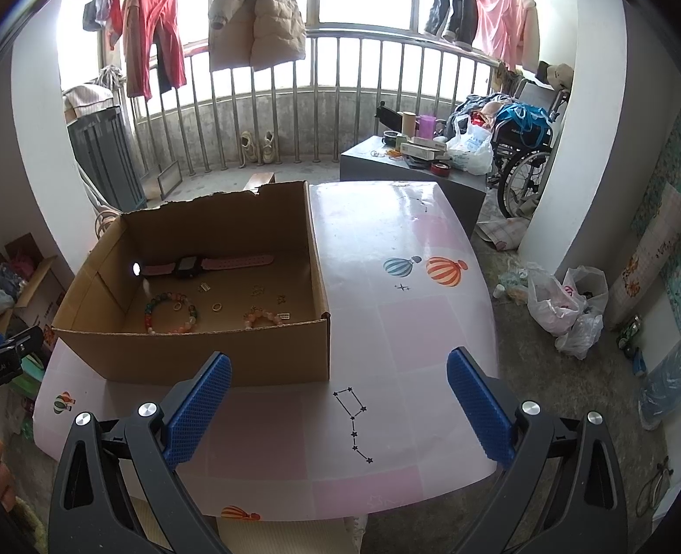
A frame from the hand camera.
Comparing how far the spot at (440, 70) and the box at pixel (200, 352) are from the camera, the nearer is the box at pixel (200, 352).
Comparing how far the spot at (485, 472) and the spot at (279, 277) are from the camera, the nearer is the spot at (485, 472).
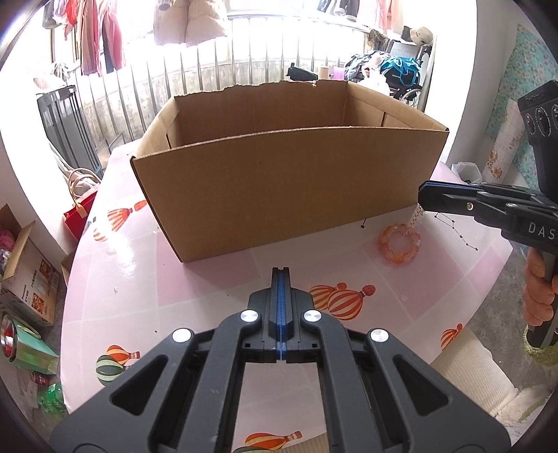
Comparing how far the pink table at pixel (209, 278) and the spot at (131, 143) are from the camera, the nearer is the pink table at pixel (209, 278).
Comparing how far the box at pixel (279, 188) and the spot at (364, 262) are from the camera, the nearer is the box at pixel (279, 188).
